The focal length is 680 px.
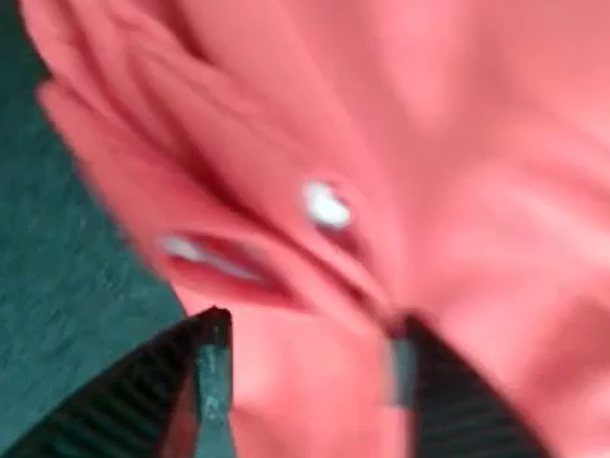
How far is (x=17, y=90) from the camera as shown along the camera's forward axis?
142mm

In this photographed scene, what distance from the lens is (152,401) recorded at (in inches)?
4.03

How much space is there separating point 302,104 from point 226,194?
2.5 cm

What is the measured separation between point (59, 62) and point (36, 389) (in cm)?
10.3

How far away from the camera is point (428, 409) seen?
0.103 metres

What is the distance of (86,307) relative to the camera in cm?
17.4

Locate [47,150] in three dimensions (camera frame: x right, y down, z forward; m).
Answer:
(-0.058, -0.018, 0.149)

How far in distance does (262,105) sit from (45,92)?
0.044 m

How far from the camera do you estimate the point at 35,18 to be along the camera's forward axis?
0.129 m

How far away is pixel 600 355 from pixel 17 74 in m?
0.141

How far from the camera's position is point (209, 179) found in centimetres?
14.2

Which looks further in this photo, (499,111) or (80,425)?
(499,111)

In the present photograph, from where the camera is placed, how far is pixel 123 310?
0.174m

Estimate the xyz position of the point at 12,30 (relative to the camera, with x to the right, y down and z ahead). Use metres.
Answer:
(-0.059, -0.040, 0.134)

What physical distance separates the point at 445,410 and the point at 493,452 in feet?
0.033

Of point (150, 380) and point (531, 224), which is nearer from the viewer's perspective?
point (150, 380)

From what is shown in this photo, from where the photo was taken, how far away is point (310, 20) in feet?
0.418

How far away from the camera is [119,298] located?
171 millimetres

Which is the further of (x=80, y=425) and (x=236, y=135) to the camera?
(x=236, y=135)

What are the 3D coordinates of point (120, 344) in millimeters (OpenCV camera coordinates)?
(-49, 31, 180)
